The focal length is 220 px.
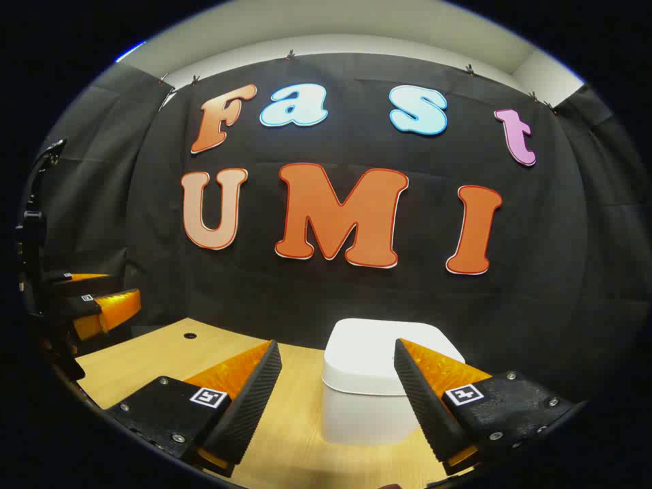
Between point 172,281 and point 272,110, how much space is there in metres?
0.793

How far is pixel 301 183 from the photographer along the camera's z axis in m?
0.569

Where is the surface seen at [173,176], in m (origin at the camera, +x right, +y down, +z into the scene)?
(-0.589, -0.302, 0.650)

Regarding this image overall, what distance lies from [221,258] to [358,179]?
1.662 ft

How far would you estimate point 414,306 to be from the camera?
1.934 ft

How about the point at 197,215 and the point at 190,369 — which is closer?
the point at 190,369

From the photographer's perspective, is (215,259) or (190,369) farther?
(215,259)

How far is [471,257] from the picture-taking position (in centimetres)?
54.0

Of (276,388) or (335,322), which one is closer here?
(276,388)

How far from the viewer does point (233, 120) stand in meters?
0.566

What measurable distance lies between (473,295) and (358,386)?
533 mm

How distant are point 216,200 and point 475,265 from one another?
0.829 meters

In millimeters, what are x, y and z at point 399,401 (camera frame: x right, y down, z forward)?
(103, 255, 221)

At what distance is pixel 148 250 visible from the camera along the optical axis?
2.111ft

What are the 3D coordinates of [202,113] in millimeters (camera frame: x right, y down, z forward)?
(-470, -566, 578)

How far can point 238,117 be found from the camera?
564 millimetres

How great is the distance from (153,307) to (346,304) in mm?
761

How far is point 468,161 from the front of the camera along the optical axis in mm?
497

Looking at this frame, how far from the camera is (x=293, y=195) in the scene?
58.0cm

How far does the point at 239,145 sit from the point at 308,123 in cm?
22.8

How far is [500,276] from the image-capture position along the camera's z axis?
0.530m
